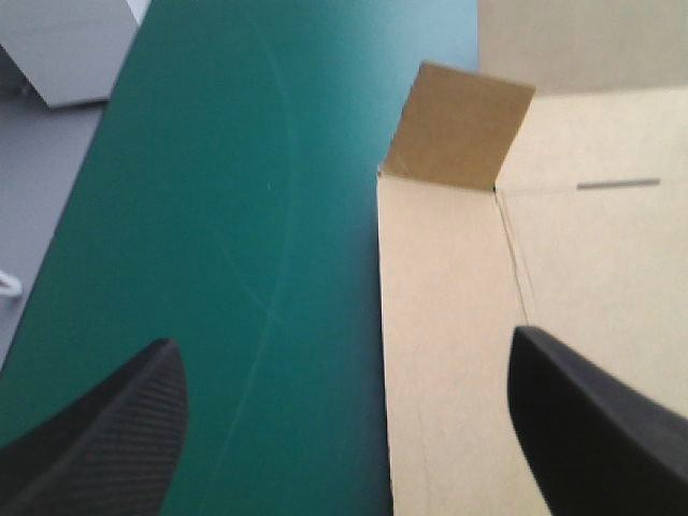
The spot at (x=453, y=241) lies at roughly 0.39 m from the camera.
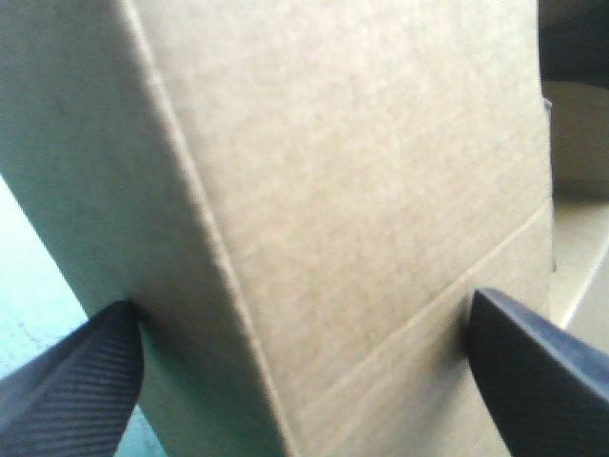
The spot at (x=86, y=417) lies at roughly 0.09 m from the camera.
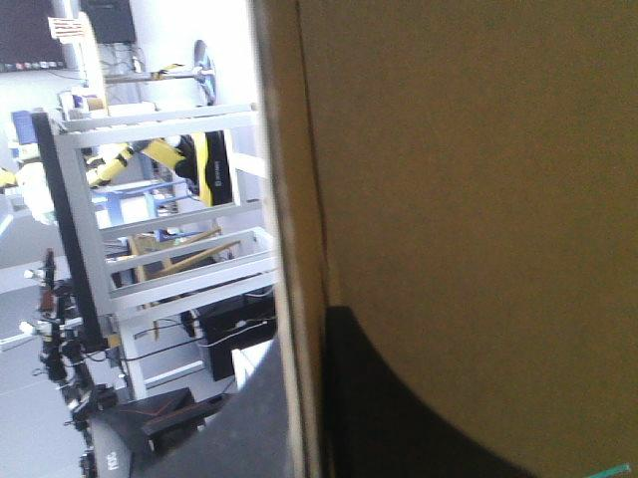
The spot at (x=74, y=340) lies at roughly 1.85 m from the camera.
